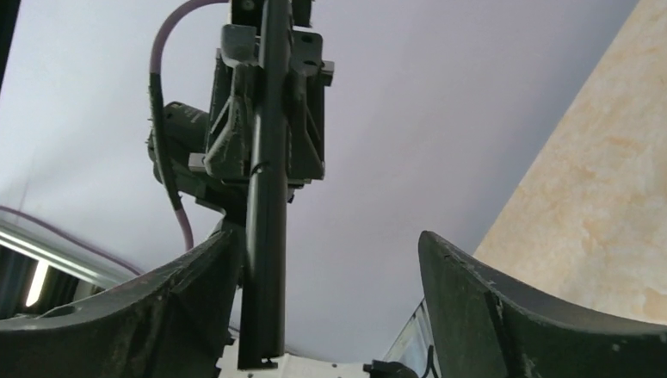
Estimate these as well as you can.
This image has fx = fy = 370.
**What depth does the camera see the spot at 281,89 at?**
14.5 cm

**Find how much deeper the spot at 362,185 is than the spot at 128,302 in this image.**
63.7 cm

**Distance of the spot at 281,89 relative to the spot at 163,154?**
19.4 cm

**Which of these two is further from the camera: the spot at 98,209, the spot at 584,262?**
the spot at 98,209

